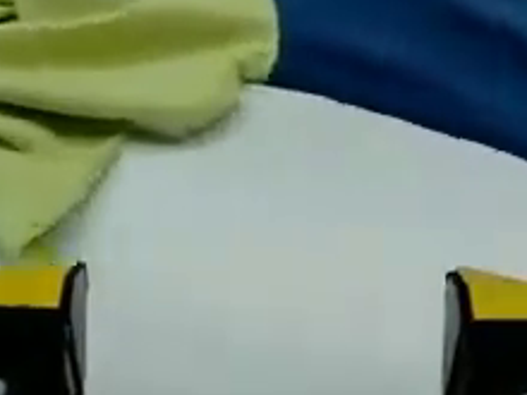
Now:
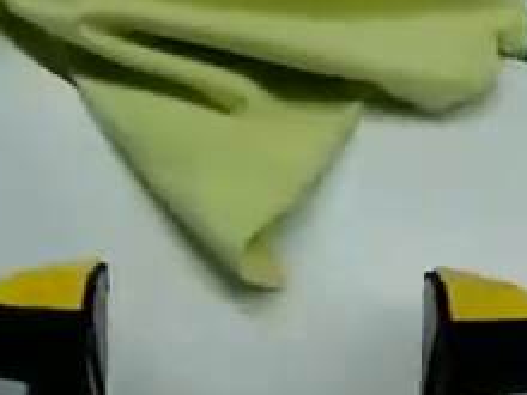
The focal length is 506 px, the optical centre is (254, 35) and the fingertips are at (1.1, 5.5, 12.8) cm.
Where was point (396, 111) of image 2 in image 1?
[150, 141]
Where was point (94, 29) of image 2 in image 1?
out of view
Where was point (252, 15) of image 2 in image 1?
[44, 71]
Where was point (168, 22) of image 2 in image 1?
out of view
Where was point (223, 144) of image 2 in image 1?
[16, 178]
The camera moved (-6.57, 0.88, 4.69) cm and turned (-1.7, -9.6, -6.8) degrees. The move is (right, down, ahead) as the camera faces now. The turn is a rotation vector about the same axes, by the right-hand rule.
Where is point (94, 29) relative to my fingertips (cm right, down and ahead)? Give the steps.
Same point in image 1: out of view, so can't triangulate
Estimated depth ≈ 21.9 cm
Right of the camera ≈ -7.2 cm
Down from the camera ≈ -0.3 cm
Offset = (right, down, depth) - fingertips = (-7.2, -0.3, 21.9) - (1.1, 5.5, 12.8) = (-8.3, -5.8, 9.1) cm
Between the fingers? no
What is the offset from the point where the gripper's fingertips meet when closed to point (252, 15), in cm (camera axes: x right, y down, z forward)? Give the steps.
Same point in image 1: (44, 71)
Lens distortion: too large to triangulate
Estimated depth ≈ 21.5 cm
Right of the camera = (x - centre x) * depth / focal length = (252 - 254) * 21.5 / 506 = -0.1 cm
Down from the camera = (y - centre y) * depth / focal length = (15 - 35) * 21.5 / 506 = -0.8 cm
Offset = (right, down, depth) - fingertips = (-0.1, -0.8, 21.5) - (1.1, 5.5, 12.8) = (-1.2, -6.3, 8.7) cm
Between the fingers? no
